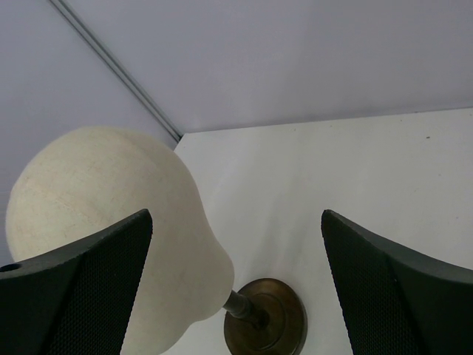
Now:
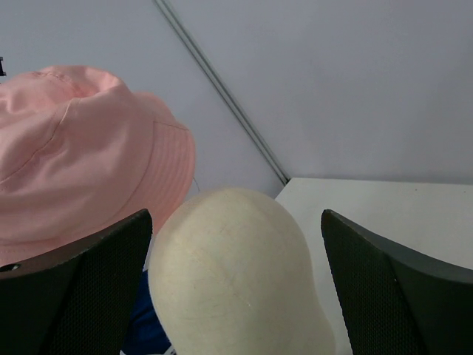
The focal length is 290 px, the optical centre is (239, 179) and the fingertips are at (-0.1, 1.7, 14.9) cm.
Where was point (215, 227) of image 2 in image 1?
[81, 166]
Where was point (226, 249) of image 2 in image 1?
[97, 188]
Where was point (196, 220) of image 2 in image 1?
[58, 163]
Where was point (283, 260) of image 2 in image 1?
[167, 192]
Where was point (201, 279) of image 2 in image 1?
[72, 225]
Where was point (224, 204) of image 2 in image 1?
[91, 141]
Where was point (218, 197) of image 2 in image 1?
[82, 135]
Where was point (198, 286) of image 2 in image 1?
[69, 234]
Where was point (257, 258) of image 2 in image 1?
[137, 193]
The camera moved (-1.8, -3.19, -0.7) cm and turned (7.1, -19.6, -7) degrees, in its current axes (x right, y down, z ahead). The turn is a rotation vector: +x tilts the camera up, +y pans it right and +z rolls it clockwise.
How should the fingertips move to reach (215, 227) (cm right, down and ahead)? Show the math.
Same point in image 1: (81, 166)
Lens distortion: small
Without the rotation = (81, 166) rotated by (-7.1, 19.6, 7) degrees = (193, 190)
Disparity in y = 190 − 227 = -37 px
Pixels from centre = 190 − 179 = 11 px
Depth = (focal length × move down − pixels from centre × move ahead) ÷ disparity = (290 × (-3.19) − 11 × (-0.7)) ÷ (-37) = (-925.1 − (-7.7)) ÷ (-37) = -917.4 ÷ (-37) = 24.8 cm
Right of the camera = (x − centre x) × depth ÷ focal length = (215 − 239) × 24.8 ÷ 290 = -2.1 cm
Down from the camera = (y − centre y) × depth ÷ focal length = (227 − 179) × 24.8 ÷ 290 = 4.1 cm
Offset = (right, down, depth) − fingertips = (-2.1, 4.1, 24.8) − (-0.1, 1.7, 14.9) = (-2.0, 2.4, 9.9) cm
Would the fingertips close on that exact spot? no
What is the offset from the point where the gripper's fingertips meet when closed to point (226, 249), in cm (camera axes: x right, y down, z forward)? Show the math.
Same point in image 1: (97, 188)
Lens distortion: small
Without the rotation = (97, 188) rotated by (-7.1, 19.6, 7) degrees = (203, 212)
Disparity in y = 212 − 249 = -37 px
Pixels from centre = 212 − 179 = 33 px
Depth = (focal length × move down − pixels from centre × move ahead) ÷ disparity = (290 × (-3.19) − 33 × (-0.7)) ÷ (-37) = (-925.1 − (-23.1)) ÷ (-37) = -902 ÷ (-37) = 24.4 cm
Right of the camera = (x − centre x) × depth ÷ focal length = (226 − 239) × 24.4 ÷ 290 = -1.1 cm
Down from the camera = (y − centre y) × depth ÷ focal length = (249 − 179) × 24.4 ÷ 290 = 5.9 cm
Offset = (right, down, depth) − fingertips = (-1.1, 5.9, 24.4) − (-0.1, 1.7, 14.9) = (-1.0, 4.2, 9.5) cm
Would the fingertips close on that exact spot? no
